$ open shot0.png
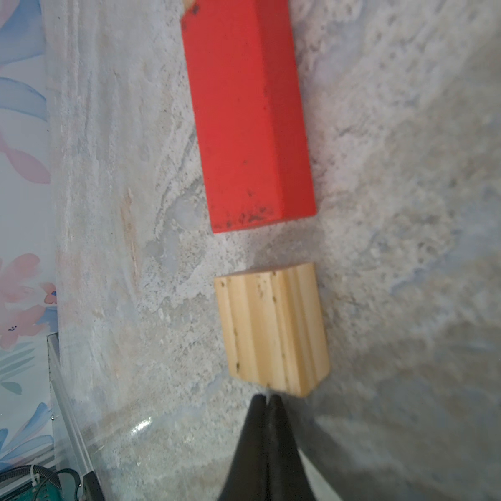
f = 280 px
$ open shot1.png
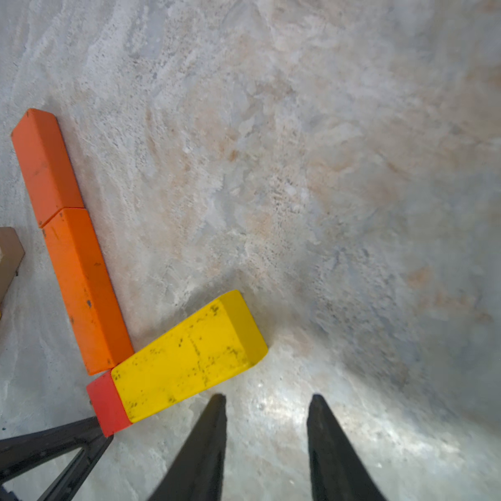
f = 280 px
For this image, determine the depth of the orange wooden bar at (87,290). 15.7 cm.
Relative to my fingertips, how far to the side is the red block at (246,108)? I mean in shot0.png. 0.6 cm left.
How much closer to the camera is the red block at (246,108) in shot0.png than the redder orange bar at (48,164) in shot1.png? 9.3 cm.
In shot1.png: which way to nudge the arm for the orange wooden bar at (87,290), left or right Left.
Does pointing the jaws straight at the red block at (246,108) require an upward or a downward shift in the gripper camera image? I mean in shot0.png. Up.
